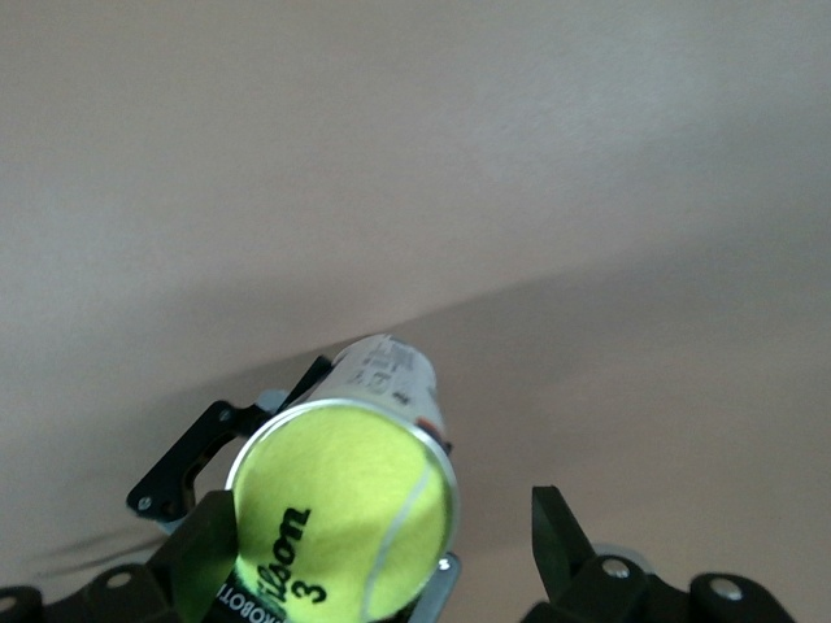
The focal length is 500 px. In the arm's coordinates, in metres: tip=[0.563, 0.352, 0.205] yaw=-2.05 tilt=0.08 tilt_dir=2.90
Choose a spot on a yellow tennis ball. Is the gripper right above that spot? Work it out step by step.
Yellow tennis ball: at (344, 513)
Where the gripper would land: (385, 496)
Gap right in the picture: about -0.011 m
Gap up in the picture: about 0.006 m, ignoring height (the point only appears below the landing spot because of the viewpoint)
Picture right, in the arm's axes = (cos(yaw), sin(yaw)) = (cos(-2.05), sin(-2.05)) = (-0.461, -0.887)
Picture up, in the arm's axes = (-sin(yaw), cos(yaw)) = (0.887, -0.461)
Move = gap right * picture right + gap up * picture up = -0.011 * (-0.461, -0.887) + 0.006 * (0.887, -0.461) = (0.010, 0.007) m
Goal = tip + move = (0.563, 0.352) + (0.010, 0.007) = (0.573, 0.359) m
Length of the move = sqrt(0.010^2 + 0.007^2) = 0.012 m
Lined up (within 0.02 m)? 0.012 < 0.02, so yes
